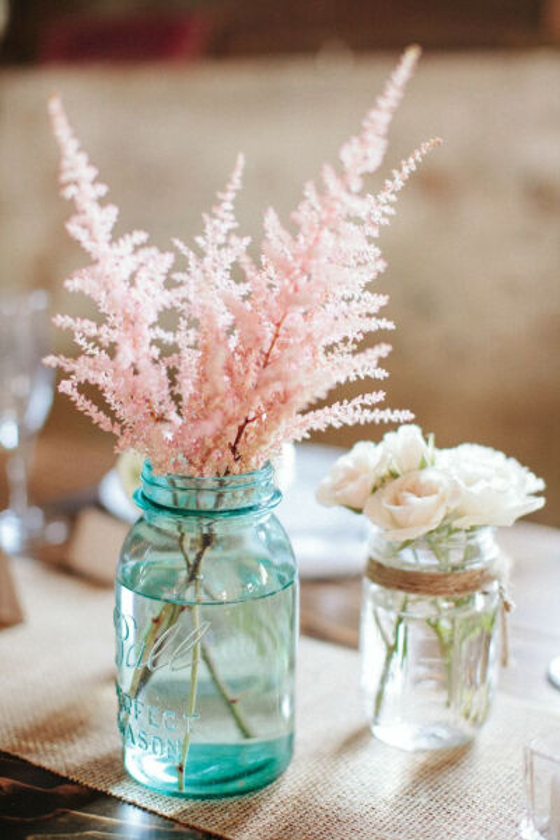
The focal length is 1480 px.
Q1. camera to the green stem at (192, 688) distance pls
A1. 32 inches

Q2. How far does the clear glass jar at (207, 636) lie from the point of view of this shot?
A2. 32 inches

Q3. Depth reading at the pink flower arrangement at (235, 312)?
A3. 29 inches

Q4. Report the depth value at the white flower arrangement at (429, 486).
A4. 32 inches

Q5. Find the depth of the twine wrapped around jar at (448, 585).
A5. 34 inches

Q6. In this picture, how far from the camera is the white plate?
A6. 47 inches

